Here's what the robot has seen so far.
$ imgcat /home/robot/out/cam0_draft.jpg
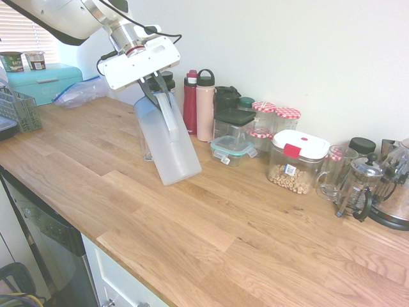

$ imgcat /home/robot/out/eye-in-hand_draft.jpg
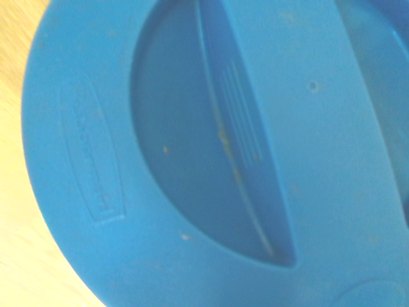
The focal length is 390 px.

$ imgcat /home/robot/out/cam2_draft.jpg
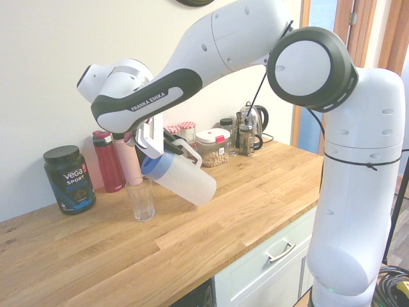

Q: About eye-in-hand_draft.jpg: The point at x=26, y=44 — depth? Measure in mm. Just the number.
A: 277
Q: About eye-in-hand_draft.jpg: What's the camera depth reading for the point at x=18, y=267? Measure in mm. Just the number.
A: 408
